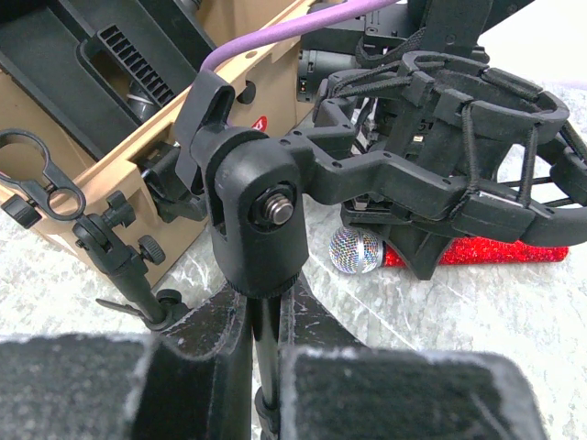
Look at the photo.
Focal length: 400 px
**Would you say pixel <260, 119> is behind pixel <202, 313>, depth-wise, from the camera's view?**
yes

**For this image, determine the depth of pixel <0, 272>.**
approx. 435 millimeters

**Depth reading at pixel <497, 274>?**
approx. 404 millimeters

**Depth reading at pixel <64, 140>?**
approx. 463 millimeters

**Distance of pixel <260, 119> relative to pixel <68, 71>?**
approx. 209 millimeters

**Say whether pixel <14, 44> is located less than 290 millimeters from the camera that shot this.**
no

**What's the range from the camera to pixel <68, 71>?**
approx. 413 millimeters

